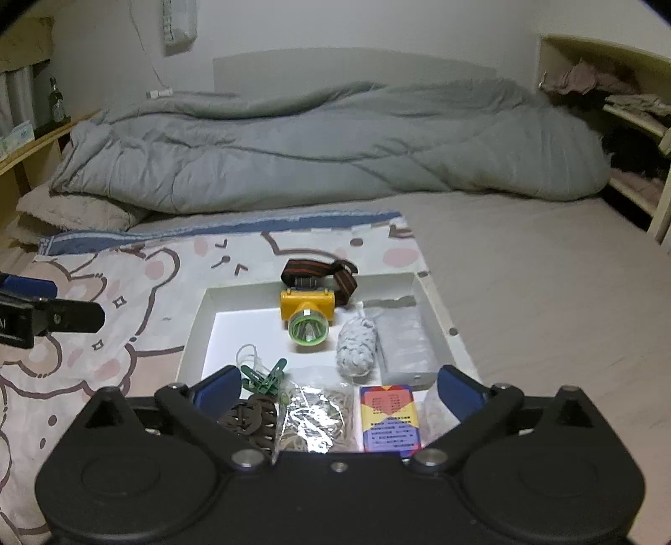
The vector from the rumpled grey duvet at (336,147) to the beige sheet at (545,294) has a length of 60.3 cm.
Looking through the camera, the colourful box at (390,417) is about 32.0 cm away.
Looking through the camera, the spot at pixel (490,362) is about 40.7 cm away.
